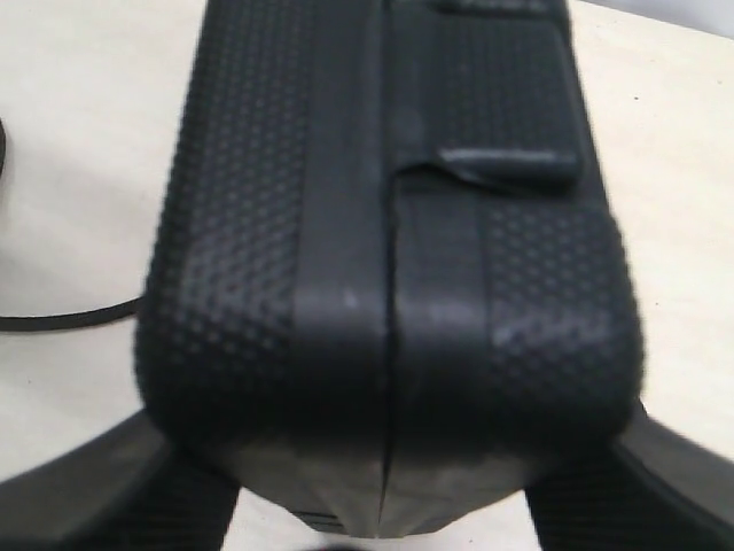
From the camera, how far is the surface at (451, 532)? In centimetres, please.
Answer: 24.2 centimetres.
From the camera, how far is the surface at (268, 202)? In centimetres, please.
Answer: 6.0 centimetres.
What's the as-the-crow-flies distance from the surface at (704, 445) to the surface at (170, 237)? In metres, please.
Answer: 0.283 metres.
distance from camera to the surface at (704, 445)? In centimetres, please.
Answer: 26.2 centimetres.
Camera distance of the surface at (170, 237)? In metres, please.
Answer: 0.059 metres.
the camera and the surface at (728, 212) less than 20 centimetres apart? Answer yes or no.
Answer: No.
